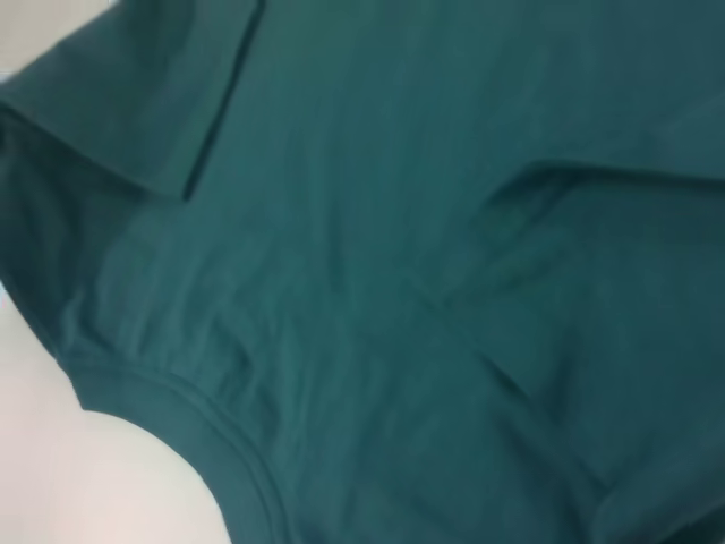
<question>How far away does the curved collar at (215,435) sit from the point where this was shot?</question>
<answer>30.6 cm</answer>
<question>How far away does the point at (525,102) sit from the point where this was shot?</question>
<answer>26.6 cm</answer>
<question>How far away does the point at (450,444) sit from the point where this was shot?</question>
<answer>23.5 cm</answer>
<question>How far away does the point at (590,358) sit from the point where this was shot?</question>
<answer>21.9 cm</answer>
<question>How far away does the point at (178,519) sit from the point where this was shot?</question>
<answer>30.2 cm</answer>
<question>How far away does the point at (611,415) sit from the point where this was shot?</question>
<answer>20.9 cm</answer>
